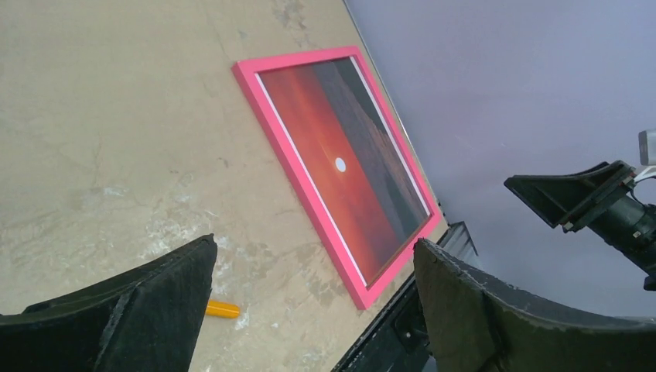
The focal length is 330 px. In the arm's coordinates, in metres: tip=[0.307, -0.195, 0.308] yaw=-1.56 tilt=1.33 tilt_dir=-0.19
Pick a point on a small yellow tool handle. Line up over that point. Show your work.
Small yellow tool handle: at (220, 309)
Where the gripper would land: (147, 296)
Gap right in the image ≈ 0.076 m
Gap up in the image ≈ -0.010 m
Image right, in the arm's axes = (cos(yaw), sin(yaw)) = (cos(-1.56), sin(-1.56)) = (0.011, -1.000)
Image up, in the arm's axes = (-sin(yaw), cos(yaw)) = (1.000, 0.011)
Move = gap right × image right + gap up × image up = 0.076 × (0.011, -1.000) + (-0.010) × (1.000, 0.011) = (-0.009, -0.076) m
New position = tip + move = (0.307, -0.195) + (-0.009, -0.076) = (0.298, -0.271) m
Length of the move = √((-0.009)² + (-0.076)²) = 0.077 m
Lined up before the move (within 0.02 m)? 0.077 ≥ 0.02, so no
